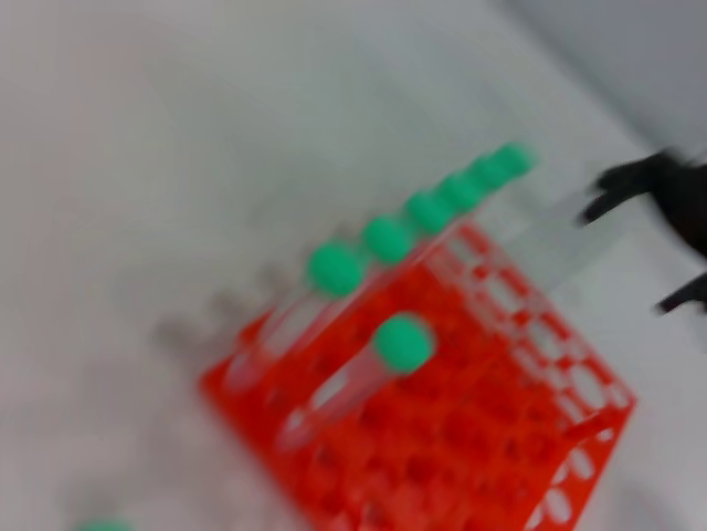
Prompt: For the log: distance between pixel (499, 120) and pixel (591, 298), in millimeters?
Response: about 197 mm

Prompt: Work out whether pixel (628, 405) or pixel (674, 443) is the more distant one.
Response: pixel (674, 443)

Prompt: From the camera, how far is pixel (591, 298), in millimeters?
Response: about 558 mm

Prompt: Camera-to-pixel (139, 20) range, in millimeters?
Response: about 445 mm

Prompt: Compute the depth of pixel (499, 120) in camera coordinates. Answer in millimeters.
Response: about 648 mm

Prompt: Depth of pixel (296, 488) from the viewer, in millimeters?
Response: about 296 mm

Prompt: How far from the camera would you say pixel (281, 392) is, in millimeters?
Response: about 304 mm

